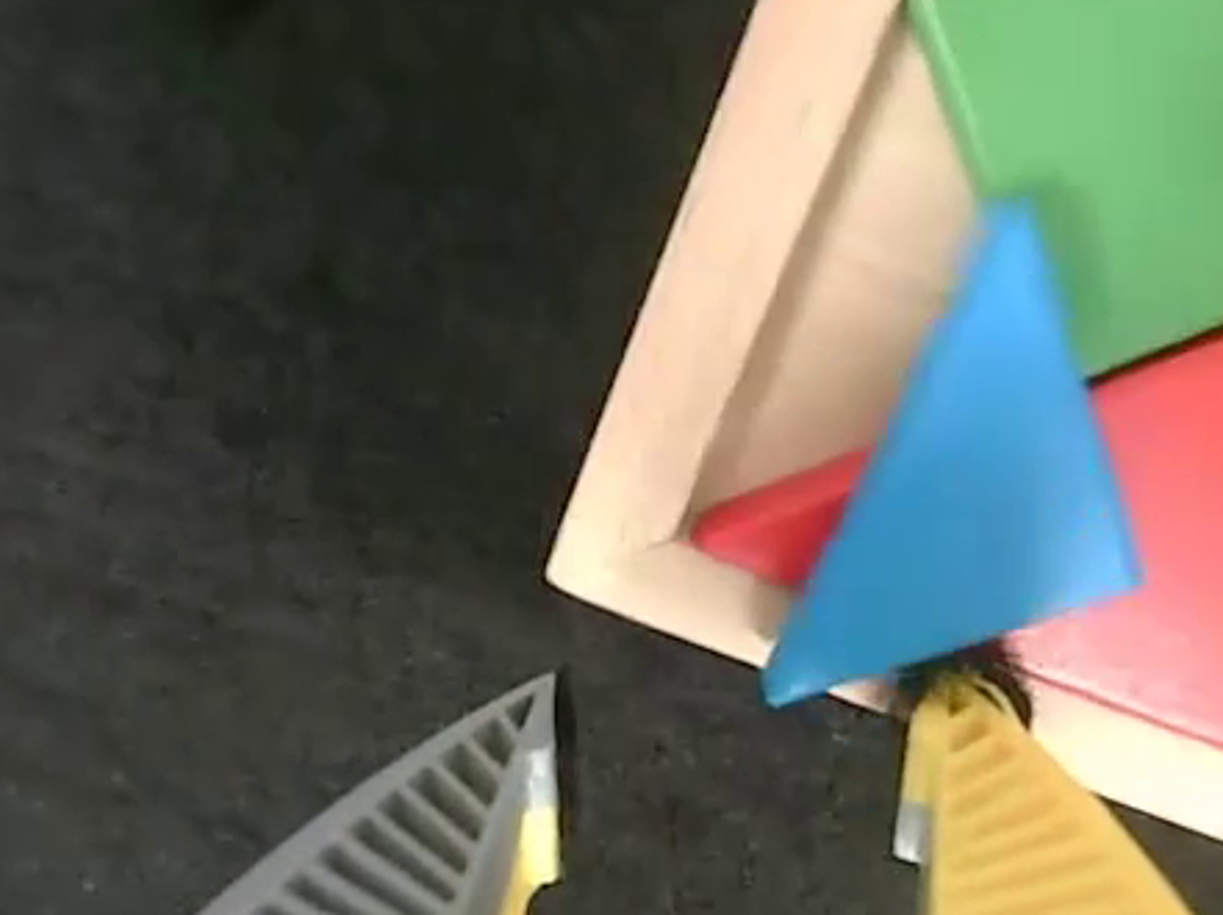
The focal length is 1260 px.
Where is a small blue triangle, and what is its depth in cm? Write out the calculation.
Location: (972, 472)
Edge pixels: (881, 442), (1138, 567)
Size in pixels = sqrt((1138 - 881)^2 + (567 - 442)^2) = 286 px
Physical size: about 2.3 cm
Depth = focal length * physical size / size in pixels = 1260 * 2.3 / 286 = 10.1 cm
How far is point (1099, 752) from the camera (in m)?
0.120
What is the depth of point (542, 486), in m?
0.118
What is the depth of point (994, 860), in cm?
9.7
